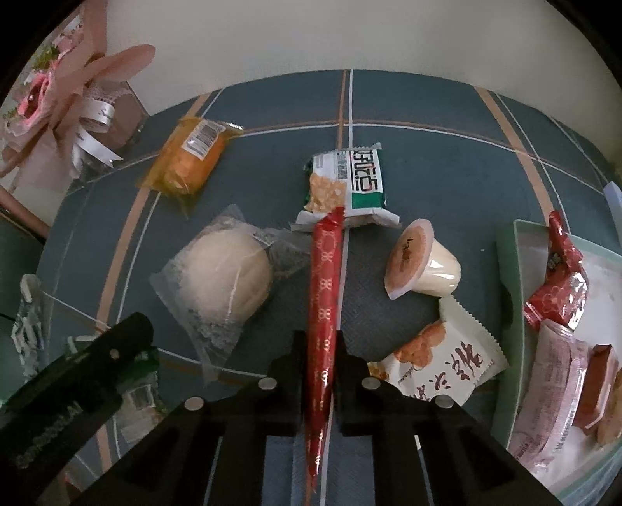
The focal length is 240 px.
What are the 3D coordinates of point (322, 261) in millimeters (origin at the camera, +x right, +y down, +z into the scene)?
(3, -5, 88)

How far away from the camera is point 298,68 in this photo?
0.843 feet

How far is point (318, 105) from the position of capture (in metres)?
0.220

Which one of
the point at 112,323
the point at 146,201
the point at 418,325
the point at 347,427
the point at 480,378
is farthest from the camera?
the point at 146,201

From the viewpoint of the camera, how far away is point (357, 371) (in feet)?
0.285

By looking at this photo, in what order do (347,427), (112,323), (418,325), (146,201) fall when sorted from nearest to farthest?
(347,427) < (418,325) < (112,323) < (146,201)

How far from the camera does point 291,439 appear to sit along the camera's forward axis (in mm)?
123

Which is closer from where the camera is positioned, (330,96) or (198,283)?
(198,283)

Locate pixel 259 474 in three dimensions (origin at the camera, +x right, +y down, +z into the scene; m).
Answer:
(-0.014, 0.049, 0.042)

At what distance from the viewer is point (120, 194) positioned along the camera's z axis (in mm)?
229

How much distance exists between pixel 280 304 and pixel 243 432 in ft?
0.332

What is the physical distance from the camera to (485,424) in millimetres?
105

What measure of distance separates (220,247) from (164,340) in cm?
9.8

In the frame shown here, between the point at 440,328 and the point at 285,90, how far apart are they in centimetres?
31.4

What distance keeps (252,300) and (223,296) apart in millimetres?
17

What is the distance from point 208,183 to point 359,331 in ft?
0.606

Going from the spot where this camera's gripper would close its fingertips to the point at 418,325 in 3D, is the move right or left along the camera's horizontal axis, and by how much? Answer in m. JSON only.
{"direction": "right", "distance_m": 0.062}

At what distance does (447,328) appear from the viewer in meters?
0.115

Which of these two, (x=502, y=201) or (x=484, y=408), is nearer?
(x=484, y=408)

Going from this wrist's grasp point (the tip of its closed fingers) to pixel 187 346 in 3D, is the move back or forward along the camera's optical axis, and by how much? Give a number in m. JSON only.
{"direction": "forward", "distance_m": 0.022}

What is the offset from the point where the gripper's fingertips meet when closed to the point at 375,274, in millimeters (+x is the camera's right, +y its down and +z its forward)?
(38, -36, 21)

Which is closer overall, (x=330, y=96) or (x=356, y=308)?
(x=356, y=308)

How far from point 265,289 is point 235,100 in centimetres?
28.6

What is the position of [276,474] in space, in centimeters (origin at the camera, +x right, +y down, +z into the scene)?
(-2.5, 13.1, 11.5)

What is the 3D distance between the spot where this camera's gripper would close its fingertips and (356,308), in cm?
3.3

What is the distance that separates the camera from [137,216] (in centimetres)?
20.5

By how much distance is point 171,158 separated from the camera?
16.1 centimetres
